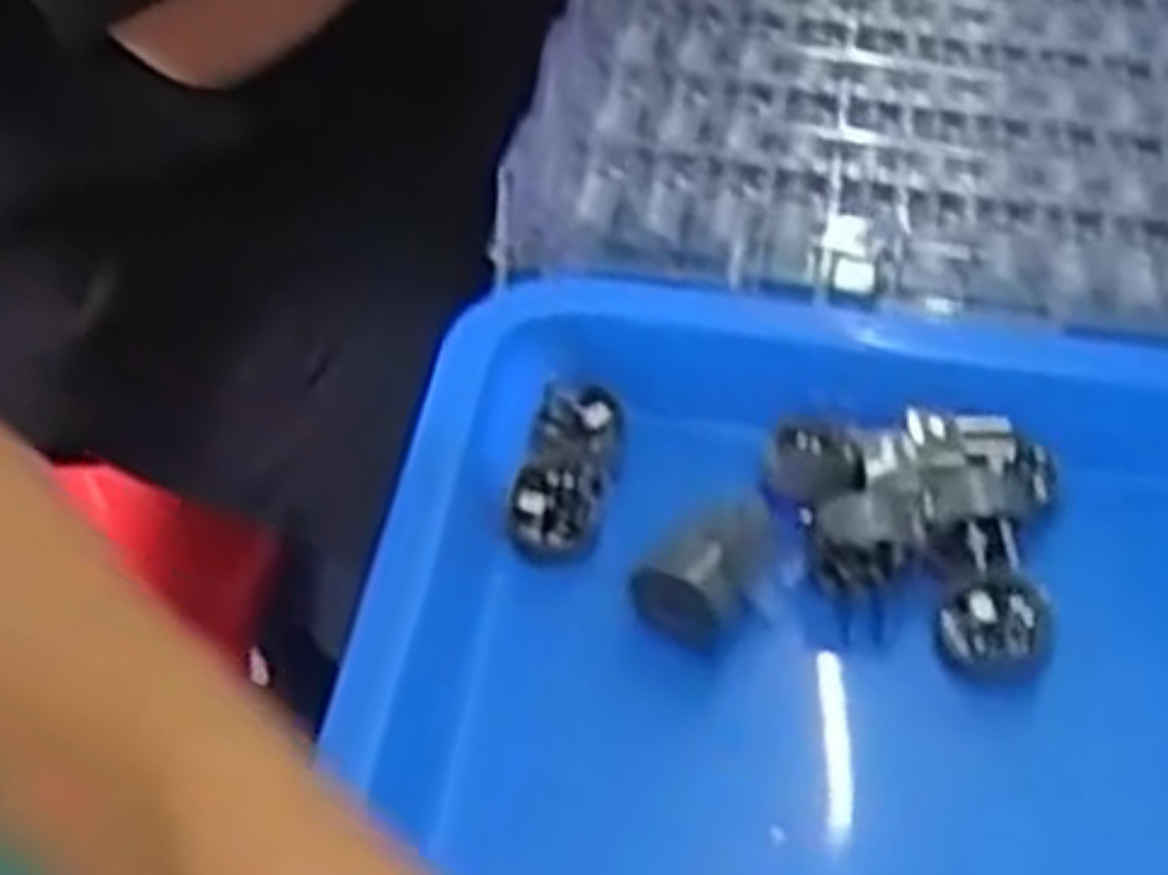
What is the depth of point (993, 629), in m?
0.424
